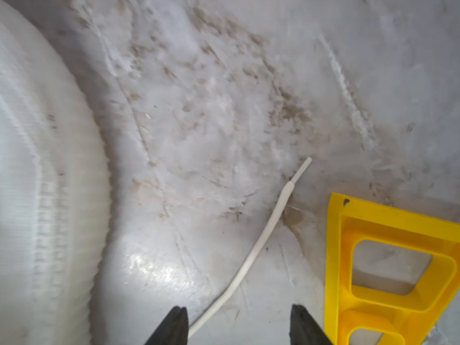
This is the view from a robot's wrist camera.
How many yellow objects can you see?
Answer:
Just one.
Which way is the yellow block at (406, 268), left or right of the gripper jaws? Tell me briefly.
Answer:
Right, I think.
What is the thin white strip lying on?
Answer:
The thin white strip is lying on a stained, greyish surface.
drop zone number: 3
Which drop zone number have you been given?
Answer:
The drop zone number I've been given is 3.
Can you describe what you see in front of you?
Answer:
I see a worn, greyish surface with brown stains and scuff marks. A thin white strip lies across the middle, with a yellow plastic object with openings on the right and part of a large, pale, curved object on the left. Two dark tips, probably my gripper's, show at the bottom edge.
